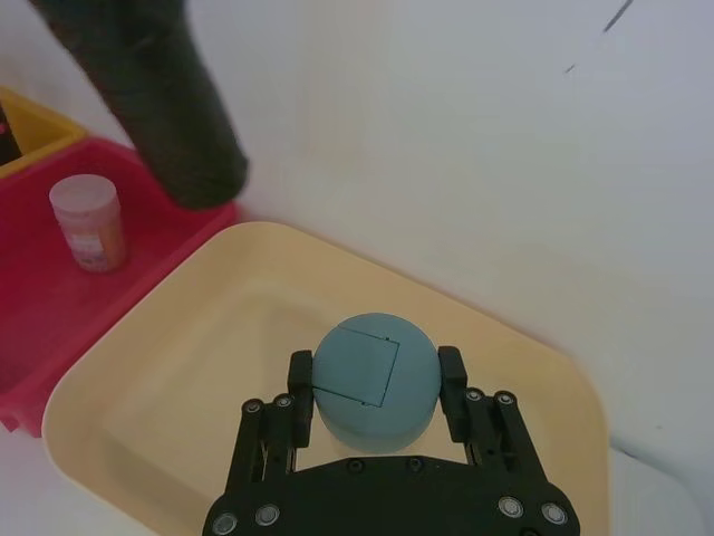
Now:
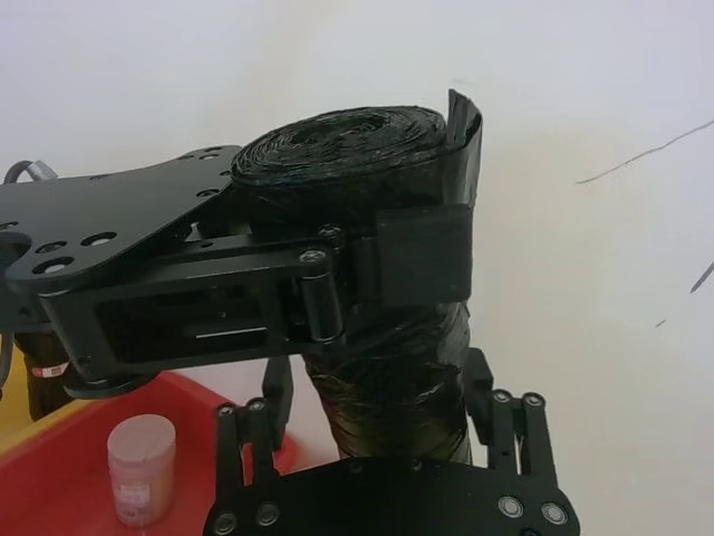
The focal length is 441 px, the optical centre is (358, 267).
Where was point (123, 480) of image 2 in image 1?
[72, 230]
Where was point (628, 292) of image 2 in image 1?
[544, 33]
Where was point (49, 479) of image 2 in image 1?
[5, 231]
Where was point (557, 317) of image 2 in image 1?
[474, 65]
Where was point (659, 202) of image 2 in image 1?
out of view
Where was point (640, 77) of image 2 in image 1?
out of view
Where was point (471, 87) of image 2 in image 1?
out of view
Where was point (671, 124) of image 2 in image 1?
out of view
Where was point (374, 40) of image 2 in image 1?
out of view
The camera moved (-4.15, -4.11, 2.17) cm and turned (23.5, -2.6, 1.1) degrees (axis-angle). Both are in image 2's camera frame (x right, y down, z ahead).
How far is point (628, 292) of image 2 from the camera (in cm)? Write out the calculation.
Match in image 1: (544, 33)
Lens distortion: small
Corrected for the turn = (544, 33) rotated by (-23.5, 2.6, -1.1) degrees = (542, 227)
Parallax in x = 542 − 628 = -86 px
Pixels from centre = 542 − 358 = 184 px
Depth = (focal length × move right − pixels from centre × move ahead) / parallax = (441 × (-4.15) − 184 × 2.17) / (-86) = (-1830.15 − 399.28) / (-86) = -2229.43 / (-86) = 25.9 cm
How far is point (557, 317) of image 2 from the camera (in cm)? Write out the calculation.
Match in image 1: (474, 65)
Lens distortion: small
Corrected for the turn = (474, 65) rotated by (-23.5, 2.6, -1.1) degrees = (482, 255)
Parallax in x = 482 − 557 = -75 px
Pixels from centre = 482 − 358 = 124 px
Depth = (focal length × move right − pixels from centre × move ahead) / parallax = (441 × (-4.15) − 124 × 2.17) / (-75) = (-1830.15 − 269.08) / (-75) = -2099.23 / (-75) = 28.0 cm
